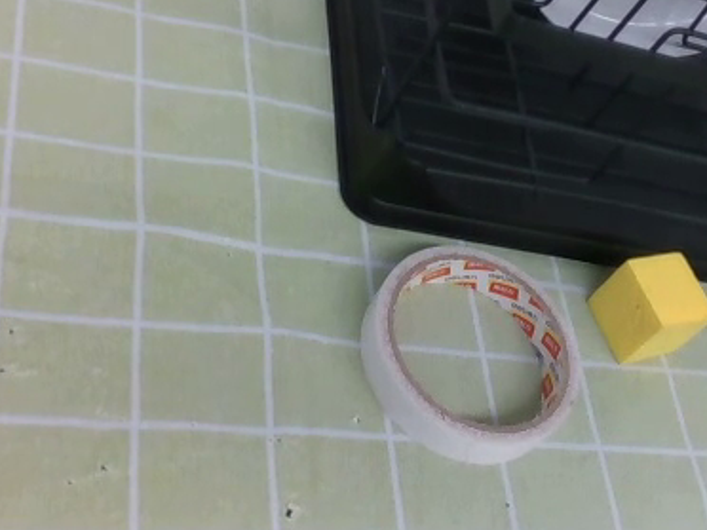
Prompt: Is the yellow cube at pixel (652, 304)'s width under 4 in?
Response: yes

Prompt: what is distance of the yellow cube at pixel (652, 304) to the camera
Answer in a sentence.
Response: Measured from the camera, the yellow cube at pixel (652, 304) is 20.2 in away.

